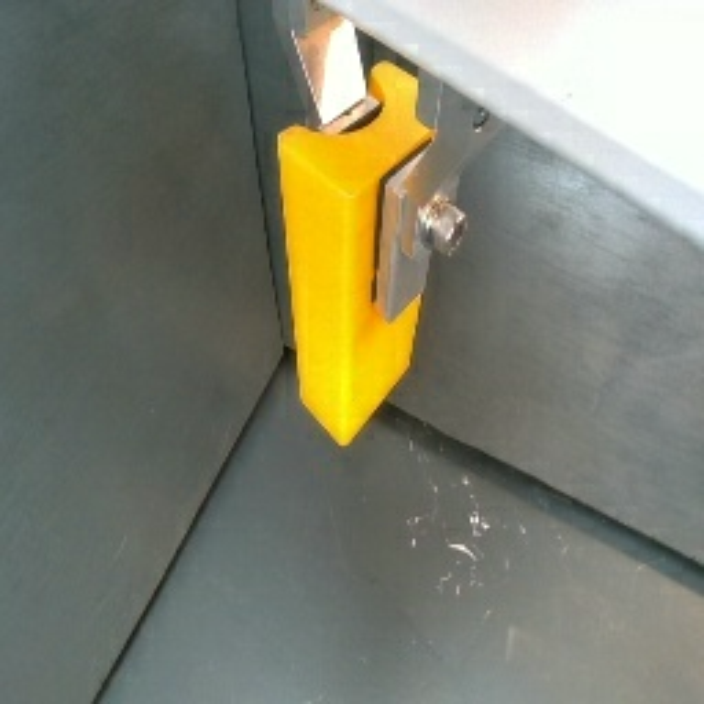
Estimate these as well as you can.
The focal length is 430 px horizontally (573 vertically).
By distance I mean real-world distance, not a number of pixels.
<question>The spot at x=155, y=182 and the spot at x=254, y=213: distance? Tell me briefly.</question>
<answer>approx 0.060 metres</answer>
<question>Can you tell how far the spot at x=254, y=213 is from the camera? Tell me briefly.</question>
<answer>Depth: 0.268 metres.</answer>
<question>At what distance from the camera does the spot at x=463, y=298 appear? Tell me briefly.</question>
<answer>0.237 metres from the camera.</answer>
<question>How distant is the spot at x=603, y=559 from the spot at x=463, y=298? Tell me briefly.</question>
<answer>Around 0.125 metres, point to point.</answer>
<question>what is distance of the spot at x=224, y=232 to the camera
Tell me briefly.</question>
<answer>0.252 metres, roughly.</answer>
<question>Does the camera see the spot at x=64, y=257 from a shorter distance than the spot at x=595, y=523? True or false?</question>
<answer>true</answer>
